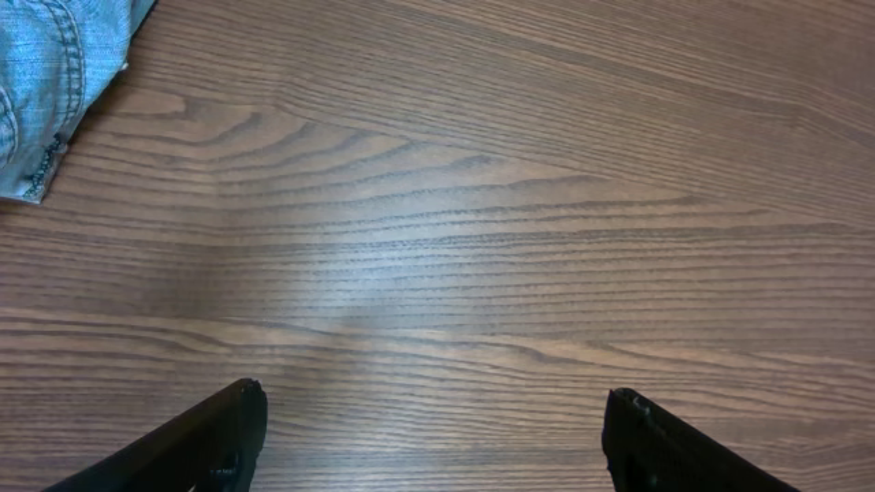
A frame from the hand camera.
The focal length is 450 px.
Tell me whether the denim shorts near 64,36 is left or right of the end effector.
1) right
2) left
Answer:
2) left
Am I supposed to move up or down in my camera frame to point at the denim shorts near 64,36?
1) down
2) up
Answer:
2) up
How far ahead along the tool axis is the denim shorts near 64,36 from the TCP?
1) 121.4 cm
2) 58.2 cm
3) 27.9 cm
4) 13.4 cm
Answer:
4) 13.4 cm
